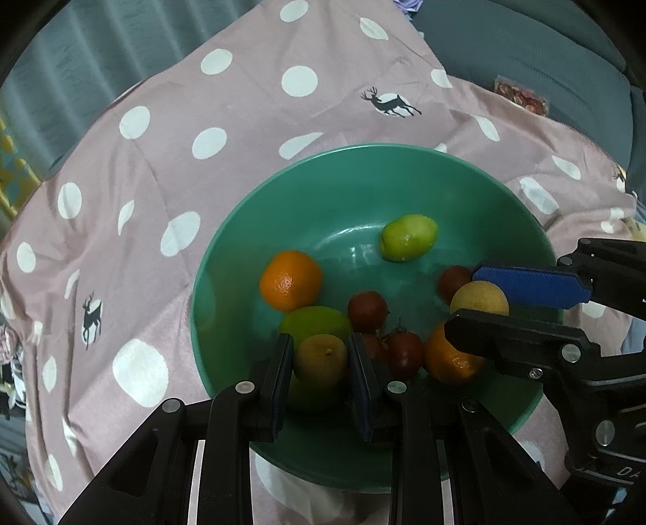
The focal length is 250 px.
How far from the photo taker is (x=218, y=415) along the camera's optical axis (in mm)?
62

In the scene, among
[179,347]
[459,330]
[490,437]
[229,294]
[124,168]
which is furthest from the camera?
[124,168]

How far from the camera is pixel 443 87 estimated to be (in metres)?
0.351

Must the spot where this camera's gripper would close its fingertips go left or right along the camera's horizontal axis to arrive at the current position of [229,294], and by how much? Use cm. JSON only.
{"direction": "left", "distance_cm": 5.9}

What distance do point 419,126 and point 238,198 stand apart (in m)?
0.291

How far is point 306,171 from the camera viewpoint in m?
0.173

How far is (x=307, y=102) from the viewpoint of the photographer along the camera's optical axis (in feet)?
1.214

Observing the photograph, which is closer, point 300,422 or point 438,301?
point 300,422

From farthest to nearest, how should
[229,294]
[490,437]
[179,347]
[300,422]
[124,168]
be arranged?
[124,168]
[179,347]
[229,294]
[300,422]
[490,437]

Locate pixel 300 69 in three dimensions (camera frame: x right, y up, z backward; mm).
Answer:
(-38, 386, -347)

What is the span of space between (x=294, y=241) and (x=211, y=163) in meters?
0.263

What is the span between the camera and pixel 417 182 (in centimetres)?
17.1

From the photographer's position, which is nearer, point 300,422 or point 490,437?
point 490,437

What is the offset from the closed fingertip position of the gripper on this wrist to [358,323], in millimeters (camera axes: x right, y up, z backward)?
(25, 3, -29)

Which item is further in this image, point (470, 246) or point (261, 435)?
point (470, 246)

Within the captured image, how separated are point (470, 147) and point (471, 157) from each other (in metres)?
0.024

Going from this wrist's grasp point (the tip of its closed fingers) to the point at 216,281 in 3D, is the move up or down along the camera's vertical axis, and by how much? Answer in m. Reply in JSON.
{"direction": "up", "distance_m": 0.031}

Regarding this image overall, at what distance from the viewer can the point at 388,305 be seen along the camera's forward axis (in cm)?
18.0

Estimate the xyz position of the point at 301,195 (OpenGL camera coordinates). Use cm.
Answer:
(-1.5, 6.1, -18.2)

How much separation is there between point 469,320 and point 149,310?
0.287 m

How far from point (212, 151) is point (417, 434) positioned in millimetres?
448

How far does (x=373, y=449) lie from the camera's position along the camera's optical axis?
0.105 meters

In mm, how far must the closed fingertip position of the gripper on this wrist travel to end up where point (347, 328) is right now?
29

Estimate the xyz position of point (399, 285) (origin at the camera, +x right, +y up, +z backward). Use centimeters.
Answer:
(6.1, -0.7, -18.6)

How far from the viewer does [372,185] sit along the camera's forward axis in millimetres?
185

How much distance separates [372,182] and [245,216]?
0.101 m

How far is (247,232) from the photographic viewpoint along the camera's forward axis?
0.166m
